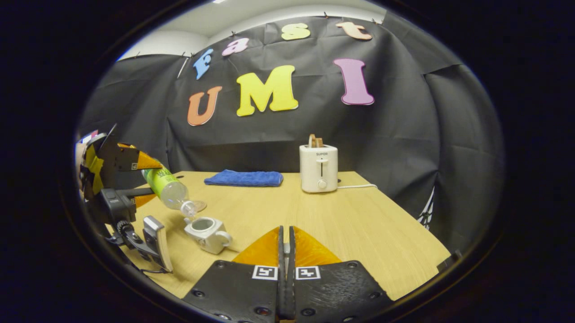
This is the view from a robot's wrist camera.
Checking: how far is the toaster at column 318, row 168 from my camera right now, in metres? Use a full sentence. The camera sees the toaster at column 318, row 168 at a depth of 0.451 metres.
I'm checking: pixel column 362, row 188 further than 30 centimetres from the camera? Yes.
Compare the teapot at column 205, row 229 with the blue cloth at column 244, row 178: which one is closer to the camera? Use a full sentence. The nearer to the camera, of the teapot at column 205, row 229 and the blue cloth at column 244, row 178, is the teapot.
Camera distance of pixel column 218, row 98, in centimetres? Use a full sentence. The camera sees pixel column 218, row 98 at a depth of 73.5 centimetres.
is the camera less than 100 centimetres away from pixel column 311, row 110 Yes.
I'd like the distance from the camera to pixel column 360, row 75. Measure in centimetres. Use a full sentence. The depth of pixel column 360, row 75 is 48.2 centimetres.
